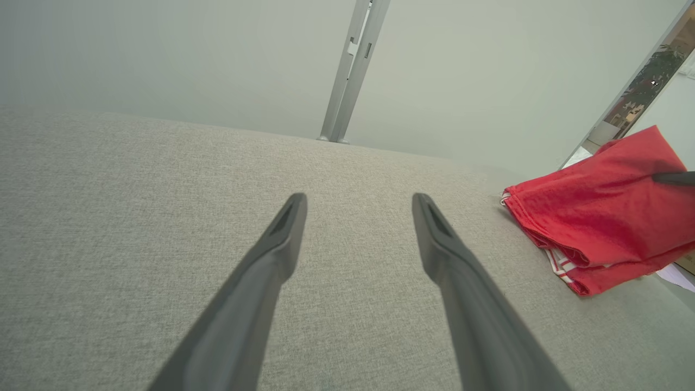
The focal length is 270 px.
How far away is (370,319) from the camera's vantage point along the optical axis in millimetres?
196

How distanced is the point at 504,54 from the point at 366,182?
69.2 cm

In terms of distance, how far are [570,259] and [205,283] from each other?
40.0cm

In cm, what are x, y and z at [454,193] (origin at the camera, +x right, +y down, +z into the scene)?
(16.2, 1.0, 40.1)

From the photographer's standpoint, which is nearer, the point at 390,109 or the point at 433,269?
the point at 433,269

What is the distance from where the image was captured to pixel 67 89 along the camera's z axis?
50.8cm

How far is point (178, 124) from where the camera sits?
0.352m

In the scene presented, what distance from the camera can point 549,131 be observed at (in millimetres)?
960

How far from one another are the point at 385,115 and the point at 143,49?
586 mm

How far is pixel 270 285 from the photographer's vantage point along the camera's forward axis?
0.071m

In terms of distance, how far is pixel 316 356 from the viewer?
0.166 meters

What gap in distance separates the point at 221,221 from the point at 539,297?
330 millimetres

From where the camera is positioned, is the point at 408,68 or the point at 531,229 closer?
the point at 531,229

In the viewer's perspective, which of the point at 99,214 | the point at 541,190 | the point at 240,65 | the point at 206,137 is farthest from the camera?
the point at 240,65

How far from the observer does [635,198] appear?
310mm

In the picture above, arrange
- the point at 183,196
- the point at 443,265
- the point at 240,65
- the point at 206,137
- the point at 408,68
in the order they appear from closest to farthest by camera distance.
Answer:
the point at 443,265
the point at 183,196
the point at 206,137
the point at 240,65
the point at 408,68

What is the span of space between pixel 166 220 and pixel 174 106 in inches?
19.75

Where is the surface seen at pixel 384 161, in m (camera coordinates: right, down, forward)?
(0.061, -0.042, 0.436)

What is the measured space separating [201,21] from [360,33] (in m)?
0.340

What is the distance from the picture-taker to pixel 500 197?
1.469 feet

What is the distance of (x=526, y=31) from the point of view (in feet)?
2.367

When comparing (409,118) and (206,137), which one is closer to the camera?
(206,137)

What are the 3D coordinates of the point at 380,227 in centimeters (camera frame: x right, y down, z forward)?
(3.4, 4.4, 28.0)
